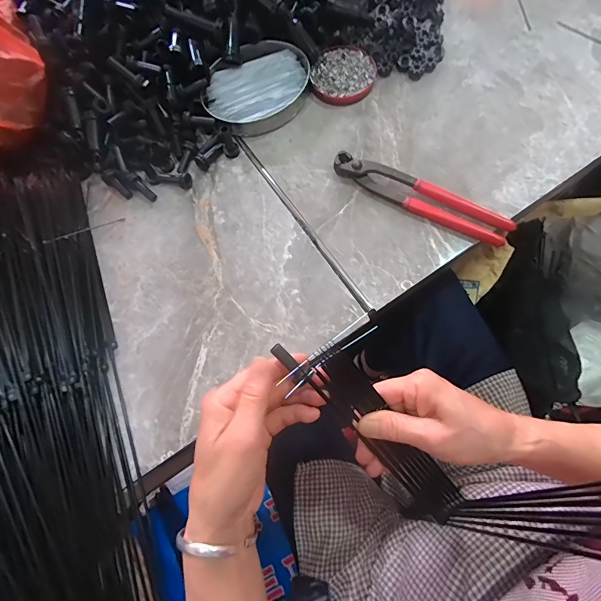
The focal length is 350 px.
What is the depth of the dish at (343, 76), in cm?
44.8
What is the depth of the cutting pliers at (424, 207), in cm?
39.2
